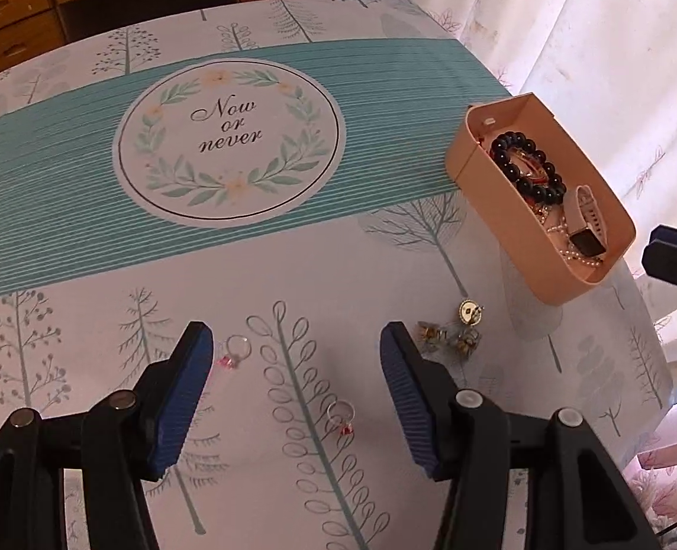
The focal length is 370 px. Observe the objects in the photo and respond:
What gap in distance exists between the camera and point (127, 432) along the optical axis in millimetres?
66

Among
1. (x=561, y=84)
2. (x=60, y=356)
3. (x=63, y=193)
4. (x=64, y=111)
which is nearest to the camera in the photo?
(x=60, y=356)

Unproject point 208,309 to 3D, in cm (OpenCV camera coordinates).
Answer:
(-7.9, 2.2, 21.2)

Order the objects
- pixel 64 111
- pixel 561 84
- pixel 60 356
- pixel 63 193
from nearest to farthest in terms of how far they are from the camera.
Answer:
1. pixel 60 356
2. pixel 63 193
3. pixel 64 111
4. pixel 561 84

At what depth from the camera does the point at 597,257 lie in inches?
10.82

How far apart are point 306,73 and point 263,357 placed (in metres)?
0.267

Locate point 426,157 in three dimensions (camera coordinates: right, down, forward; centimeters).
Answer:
(7.6, -9.7, 29.1)

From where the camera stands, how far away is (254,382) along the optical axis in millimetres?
201

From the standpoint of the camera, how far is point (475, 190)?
268 mm

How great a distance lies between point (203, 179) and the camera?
24.8 centimetres

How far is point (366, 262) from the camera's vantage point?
9.56 inches

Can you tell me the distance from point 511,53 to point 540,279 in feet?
1.558

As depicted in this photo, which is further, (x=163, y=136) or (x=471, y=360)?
(x=163, y=136)

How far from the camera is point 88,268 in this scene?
0.206 meters

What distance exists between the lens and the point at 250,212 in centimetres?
24.3

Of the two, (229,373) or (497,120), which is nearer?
(229,373)

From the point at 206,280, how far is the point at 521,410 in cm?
23.0

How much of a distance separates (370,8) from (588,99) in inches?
12.87

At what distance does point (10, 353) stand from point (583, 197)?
475 millimetres

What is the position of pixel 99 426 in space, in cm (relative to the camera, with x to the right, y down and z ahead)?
(-5.1, 3.6, 6.3)

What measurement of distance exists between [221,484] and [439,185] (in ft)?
0.857

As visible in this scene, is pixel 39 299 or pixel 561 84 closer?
pixel 39 299

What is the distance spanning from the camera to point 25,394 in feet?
0.535
